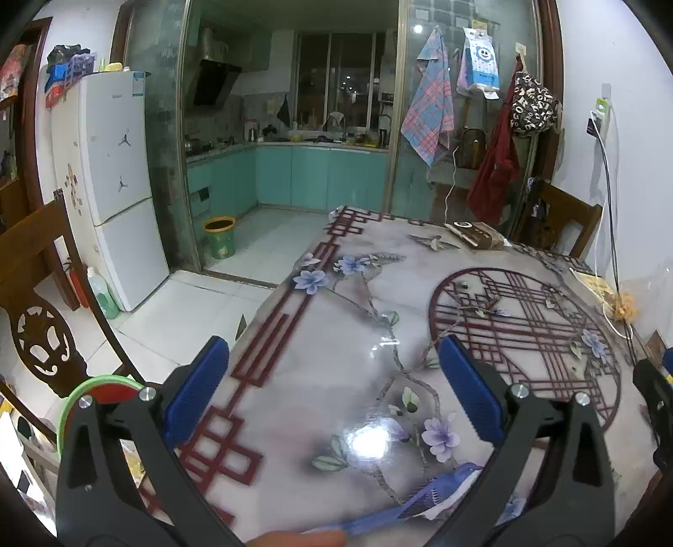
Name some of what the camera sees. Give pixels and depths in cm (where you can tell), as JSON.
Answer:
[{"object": "brown packet", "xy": [478, 235], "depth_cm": 58.7}, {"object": "green bin", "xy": [220, 237], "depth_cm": 179.2}, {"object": "patterned table", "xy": [336, 357], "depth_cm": 29.7}, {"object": "white fridge", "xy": [113, 185]}, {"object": "carved wooden chair", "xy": [38, 320]}]

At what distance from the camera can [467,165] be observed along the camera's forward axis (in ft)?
3.156

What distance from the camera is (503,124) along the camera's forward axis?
2.568 ft

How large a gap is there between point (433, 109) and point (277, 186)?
2137 millimetres

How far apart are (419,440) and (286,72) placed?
3.472m

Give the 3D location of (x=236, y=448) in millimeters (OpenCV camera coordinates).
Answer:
(-93, 174, 186)

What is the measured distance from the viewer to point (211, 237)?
1779 mm

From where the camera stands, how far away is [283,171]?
2622 millimetres

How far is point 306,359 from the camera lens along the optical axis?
292 millimetres

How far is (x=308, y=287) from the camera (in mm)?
415

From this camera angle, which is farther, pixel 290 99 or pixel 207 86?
pixel 290 99

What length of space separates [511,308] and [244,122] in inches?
135.28

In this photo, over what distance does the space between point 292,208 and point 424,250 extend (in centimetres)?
244.5

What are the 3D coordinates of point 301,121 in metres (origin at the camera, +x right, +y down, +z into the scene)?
(-0.413, -1.751, 2.824)

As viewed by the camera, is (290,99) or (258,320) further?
(290,99)

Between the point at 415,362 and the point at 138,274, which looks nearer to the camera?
the point at 415,362

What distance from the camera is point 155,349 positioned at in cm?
107.8

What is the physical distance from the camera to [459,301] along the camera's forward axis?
0.403 m
